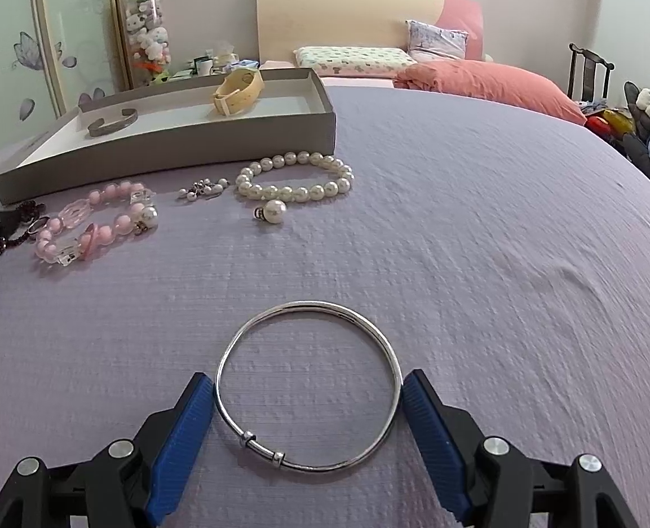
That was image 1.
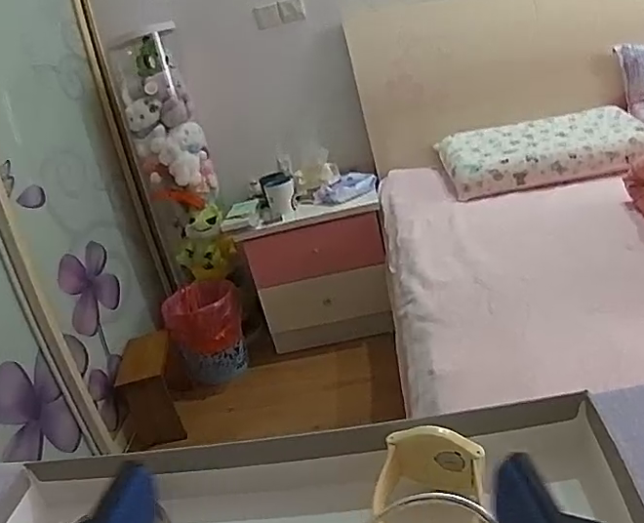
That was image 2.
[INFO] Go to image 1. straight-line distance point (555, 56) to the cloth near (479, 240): 119.6 in
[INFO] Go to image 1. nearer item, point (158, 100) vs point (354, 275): point (354, 275)
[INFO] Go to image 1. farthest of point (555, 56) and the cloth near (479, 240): point (555, 56)
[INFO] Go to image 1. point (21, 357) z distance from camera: 4.7 in
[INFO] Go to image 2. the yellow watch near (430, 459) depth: 10.1 in
